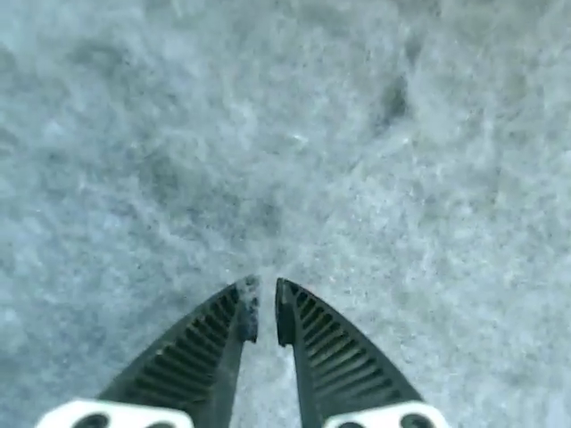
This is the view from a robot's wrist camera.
* **closer one (the surface at (28, 143), the surface at (399, 131)):** the surface at (28, 143)
* **dist the surface at (262, 133) to the surface at (79, 294):** 2.9 inches
* **distance from the surface at (246, 216) to the surface at (28, 143):** 2.6 inches
* **the surface at (14, 245) camera distance:** 4.5 inches
